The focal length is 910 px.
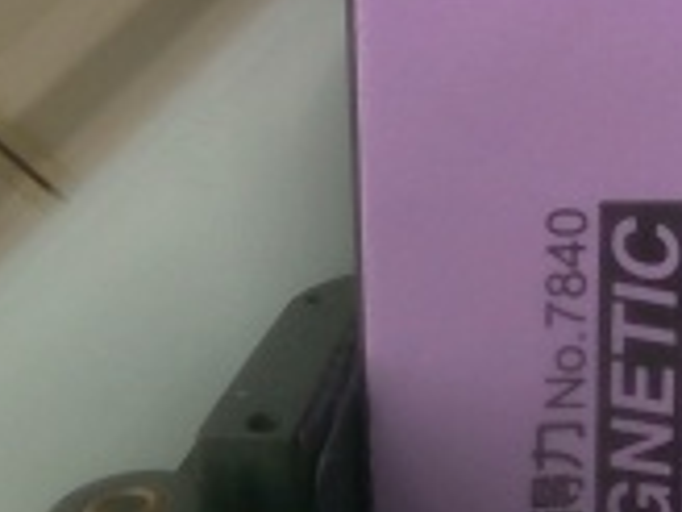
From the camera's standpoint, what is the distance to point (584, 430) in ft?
0.265

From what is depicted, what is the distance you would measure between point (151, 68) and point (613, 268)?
1.510 meters

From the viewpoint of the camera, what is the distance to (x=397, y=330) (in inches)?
3.26

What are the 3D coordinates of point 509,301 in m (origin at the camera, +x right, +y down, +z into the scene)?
(0.015, 0.004, 0.081)

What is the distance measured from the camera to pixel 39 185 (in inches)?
57.80

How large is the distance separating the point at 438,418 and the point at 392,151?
2.5cm

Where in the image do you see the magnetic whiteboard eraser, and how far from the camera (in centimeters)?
(634, 264), 7.9 centimeters

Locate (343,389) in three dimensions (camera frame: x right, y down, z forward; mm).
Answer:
(1, 12, 82)

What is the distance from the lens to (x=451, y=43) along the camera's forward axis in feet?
0.260

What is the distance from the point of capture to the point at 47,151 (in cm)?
146.5

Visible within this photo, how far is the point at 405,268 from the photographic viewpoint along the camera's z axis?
82 mm

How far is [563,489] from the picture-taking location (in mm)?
81

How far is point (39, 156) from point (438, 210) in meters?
1.454

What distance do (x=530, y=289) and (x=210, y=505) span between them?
3.2cm

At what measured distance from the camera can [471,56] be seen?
0.259 feet
